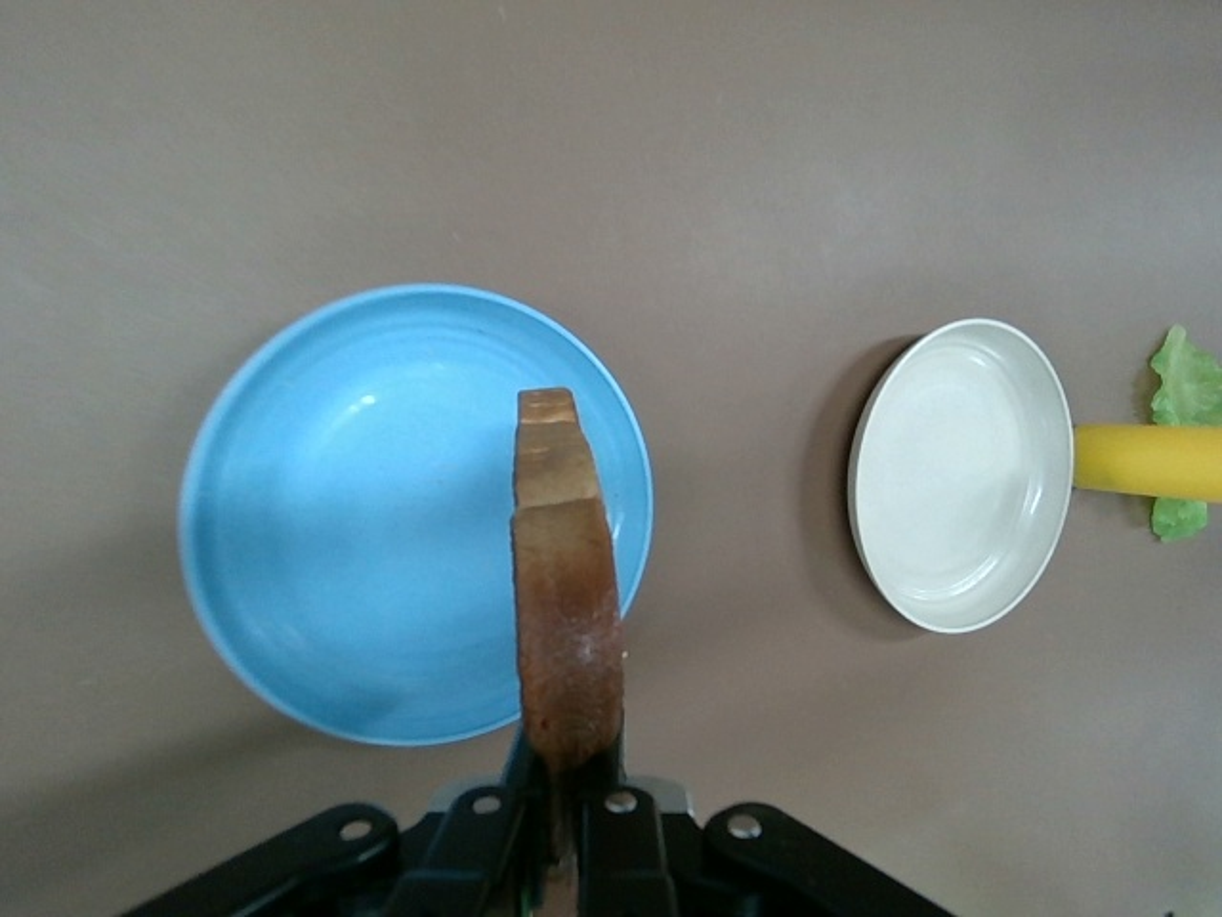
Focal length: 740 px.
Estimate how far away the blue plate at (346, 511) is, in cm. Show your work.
True span ~ 20.0 cm
Edge pixels: (242, 677), (581, 344)
Span in the image = sqrt((581 - 242)**2 + (677 - 344)**2) = 475 px
Depth = focal length * true span / span in the image = 740 * 20.0 / 475 = 31.2 cm
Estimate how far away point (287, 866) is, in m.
0.101
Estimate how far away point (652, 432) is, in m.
0.386
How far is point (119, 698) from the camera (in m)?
0.292
